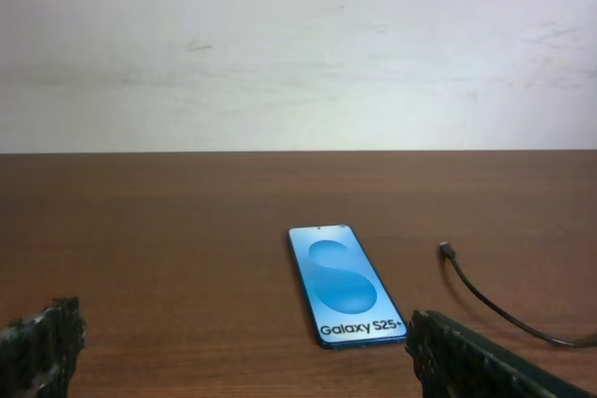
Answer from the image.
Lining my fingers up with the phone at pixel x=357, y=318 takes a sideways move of ninety-one millimetres to the right.
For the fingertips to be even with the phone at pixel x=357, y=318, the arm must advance one hundred fifty-nine millimetres.
